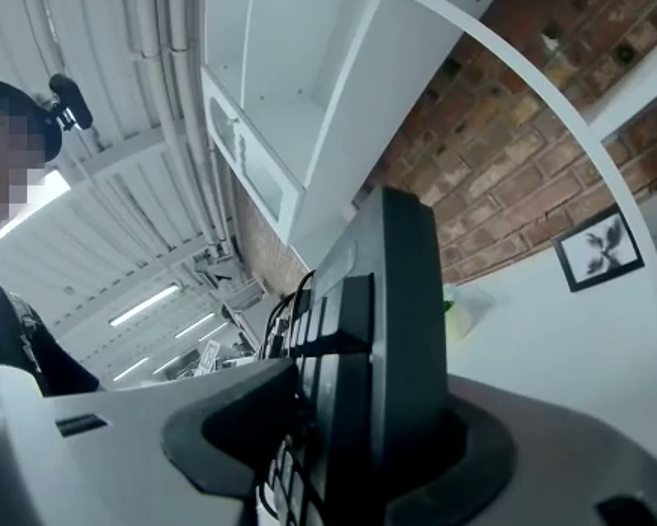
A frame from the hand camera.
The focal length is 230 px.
So how far away from us is the surface at (375, 68) in this picture? Measure in meters.
=> 0.26 metres
So how far away from us is the surface at (510, 70) in this picture? Measure in meters.
=> 0.27 metres
So how far away from us is the surface at (222, 208) in this picture? Measure in meters.
=> 2.43 metres
So how far away from us is the surface at (128, 237) in this picture? Measure in meters.
=> 2.31 metres
So how far away from us is the surface at (513, 174) in this picture? Measure in meters.
=> 0.39 metres
So how far away from us is the surface at (247, 261) in this picture? Measure in meters.
=> 3.72 metres
how far away is the surface at (145, 222) from the camera in this shot
Measure in meters.
=> 2.30 metres
How much distance lies between the surface at (513, 174) and the surface at (375, 68), point to point? Measure in meters.
=> 0.37 metres
